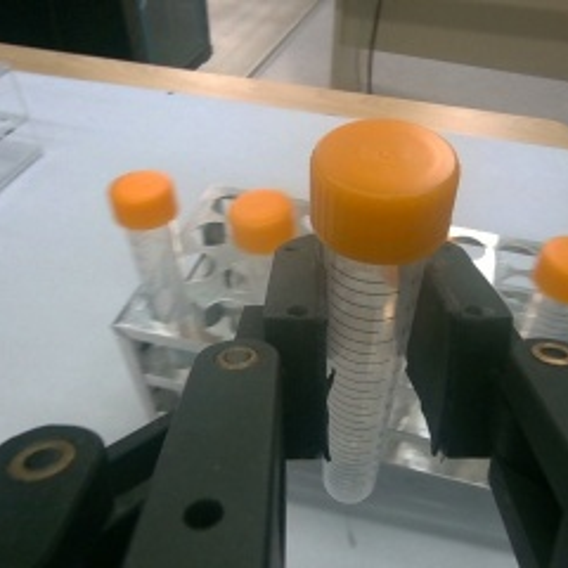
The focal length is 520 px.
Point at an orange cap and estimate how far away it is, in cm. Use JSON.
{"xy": [143, 190], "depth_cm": 16.7}
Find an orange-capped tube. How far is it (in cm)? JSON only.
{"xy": [386, 171], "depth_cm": 6.2}
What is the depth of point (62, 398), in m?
0.255
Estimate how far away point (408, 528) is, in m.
0.220
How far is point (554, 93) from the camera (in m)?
2.213
